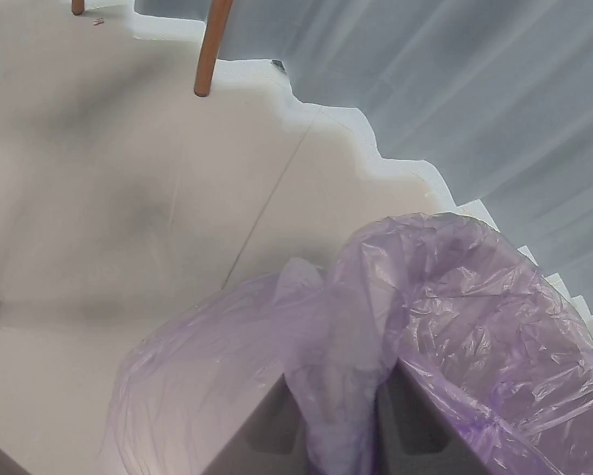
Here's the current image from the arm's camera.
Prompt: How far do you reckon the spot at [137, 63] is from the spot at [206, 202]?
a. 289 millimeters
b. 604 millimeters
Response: a

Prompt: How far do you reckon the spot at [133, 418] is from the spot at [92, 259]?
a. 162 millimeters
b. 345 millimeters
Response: a

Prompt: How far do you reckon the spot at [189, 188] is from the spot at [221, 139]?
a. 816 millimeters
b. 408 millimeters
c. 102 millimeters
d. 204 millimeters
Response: c

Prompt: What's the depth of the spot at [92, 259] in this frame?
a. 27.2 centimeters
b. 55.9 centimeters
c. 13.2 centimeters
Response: a

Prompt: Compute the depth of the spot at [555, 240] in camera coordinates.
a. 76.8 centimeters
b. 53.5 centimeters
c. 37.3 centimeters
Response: b

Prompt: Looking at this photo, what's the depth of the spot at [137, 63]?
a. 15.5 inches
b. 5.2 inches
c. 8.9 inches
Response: a

